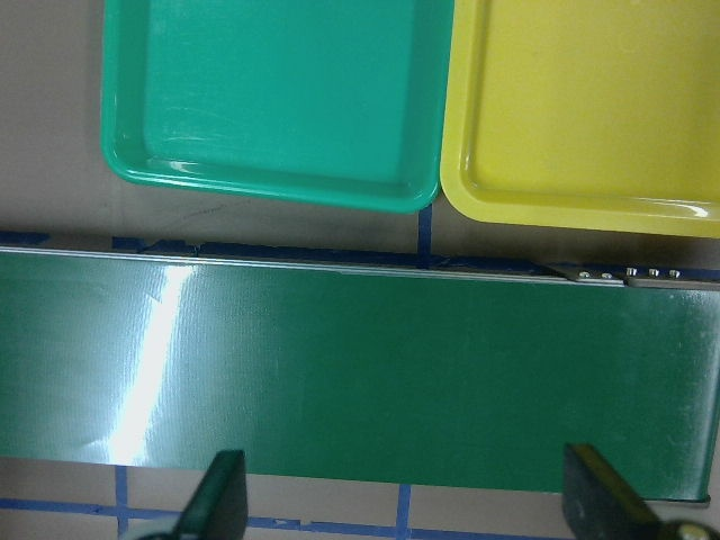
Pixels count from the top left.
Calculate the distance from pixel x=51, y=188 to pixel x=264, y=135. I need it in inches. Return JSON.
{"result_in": 6.9}
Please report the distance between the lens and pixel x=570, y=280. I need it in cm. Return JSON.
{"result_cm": 34.0}
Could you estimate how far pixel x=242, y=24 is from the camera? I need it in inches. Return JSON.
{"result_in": 15.1}
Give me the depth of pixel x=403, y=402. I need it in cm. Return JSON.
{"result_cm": 35.3}
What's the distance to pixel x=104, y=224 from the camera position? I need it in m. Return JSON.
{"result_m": 0.415}
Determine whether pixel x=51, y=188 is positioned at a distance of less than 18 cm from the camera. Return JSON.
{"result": false}
